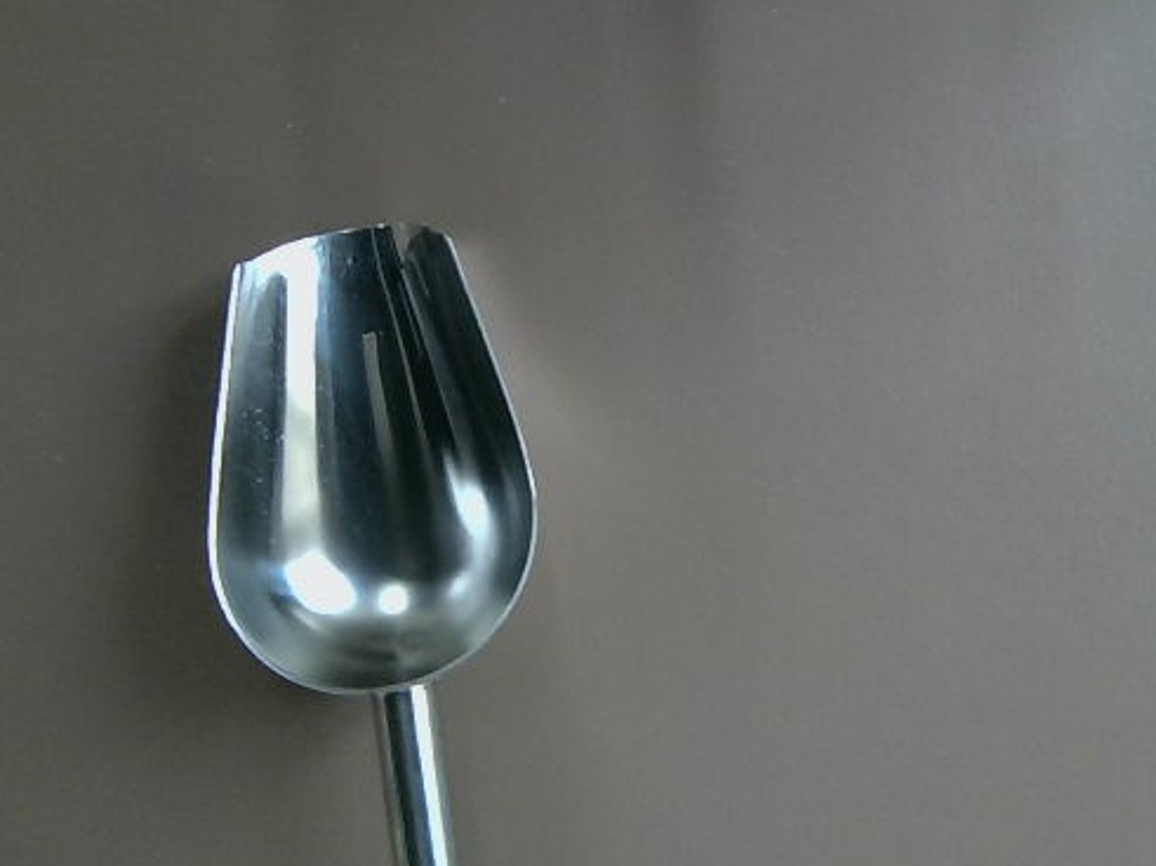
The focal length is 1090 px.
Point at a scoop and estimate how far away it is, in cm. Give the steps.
Location: (370, 535)
Opposite edges: (215, 588), (521, 588)
Size in pixels = 521 − 215 = 306 px
Real size ≈ 9.1 cm
Distance = focal length × real size / size in pixels = 1090 × 9.1 / 306 = 32.4 cm
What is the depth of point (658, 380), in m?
0.360
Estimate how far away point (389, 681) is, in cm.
33.0
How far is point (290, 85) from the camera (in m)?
0.361
